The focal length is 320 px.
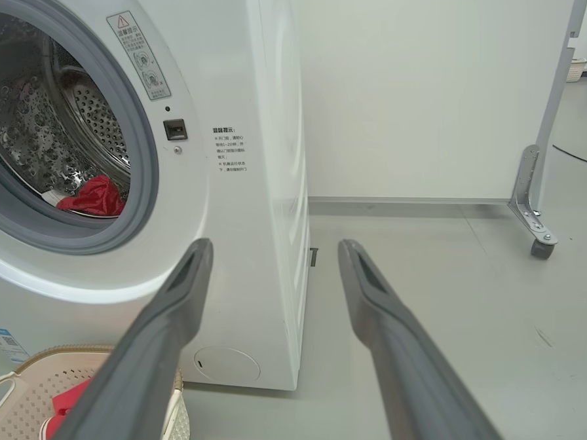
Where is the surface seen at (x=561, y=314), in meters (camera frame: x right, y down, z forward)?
(0.538, 0.190, 0.670)

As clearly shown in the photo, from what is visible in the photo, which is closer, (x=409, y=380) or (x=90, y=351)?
(x=409, y=380)

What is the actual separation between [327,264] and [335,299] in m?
0.129

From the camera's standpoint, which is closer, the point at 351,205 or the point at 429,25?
the point at 429,25

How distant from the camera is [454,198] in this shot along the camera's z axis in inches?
36.82

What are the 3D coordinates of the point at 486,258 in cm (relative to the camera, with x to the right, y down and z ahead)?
(47.6, 9.6, 83.6)

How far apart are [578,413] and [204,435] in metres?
0.586

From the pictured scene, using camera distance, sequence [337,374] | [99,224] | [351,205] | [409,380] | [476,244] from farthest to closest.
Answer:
[351,205]
[476,244]
[337,374]
[99,224]
[409,380]

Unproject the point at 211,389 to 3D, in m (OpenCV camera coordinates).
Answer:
(-0.147, 0.304, 0.551)

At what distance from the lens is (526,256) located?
2.726 ft

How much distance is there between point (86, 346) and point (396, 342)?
0.550m

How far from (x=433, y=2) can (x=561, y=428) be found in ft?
2.624

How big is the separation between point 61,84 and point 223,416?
0.760 meters

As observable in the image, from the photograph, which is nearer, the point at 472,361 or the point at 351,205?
the point at 472,361

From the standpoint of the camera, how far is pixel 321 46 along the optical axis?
769 millimetres

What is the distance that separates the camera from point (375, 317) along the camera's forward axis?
0.090m

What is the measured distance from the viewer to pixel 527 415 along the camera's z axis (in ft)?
1.641

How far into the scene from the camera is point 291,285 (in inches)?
18.70

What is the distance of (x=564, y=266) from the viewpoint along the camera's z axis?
79.0 centimetres

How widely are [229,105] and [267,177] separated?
2.98 inches

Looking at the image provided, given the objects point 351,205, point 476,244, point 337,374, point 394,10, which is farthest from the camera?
point 351,205

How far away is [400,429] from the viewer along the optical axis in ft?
0.222

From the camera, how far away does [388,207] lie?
3.534ft
